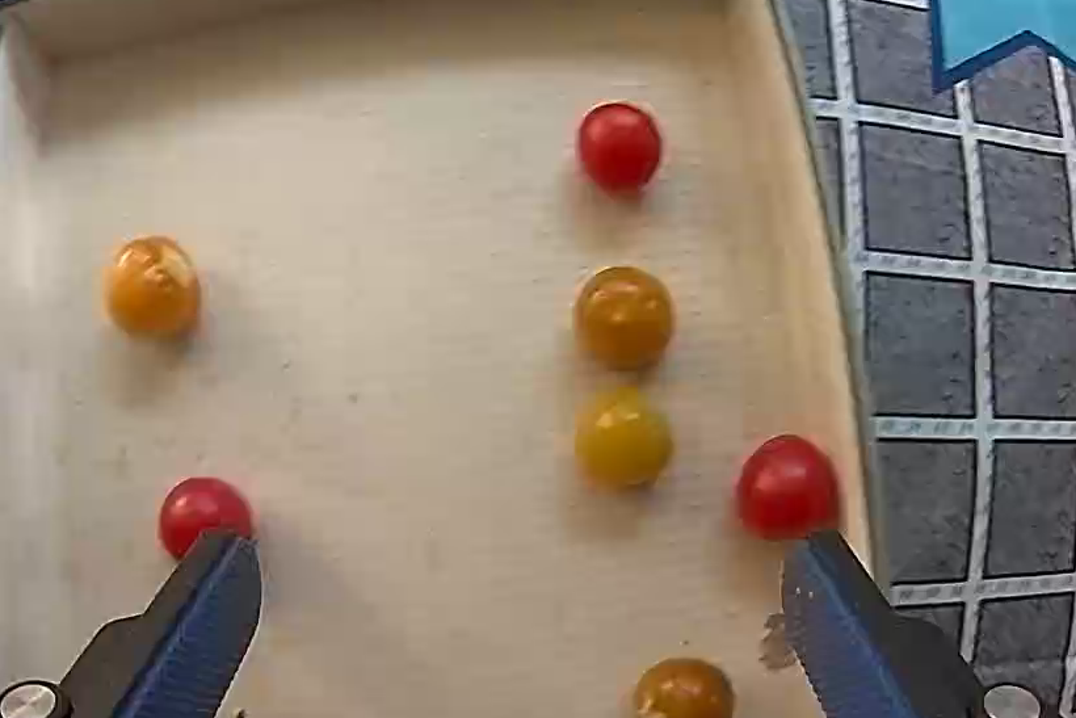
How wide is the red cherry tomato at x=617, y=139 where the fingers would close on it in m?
around 0.020 m
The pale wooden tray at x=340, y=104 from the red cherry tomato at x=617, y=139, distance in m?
around 0.076 m
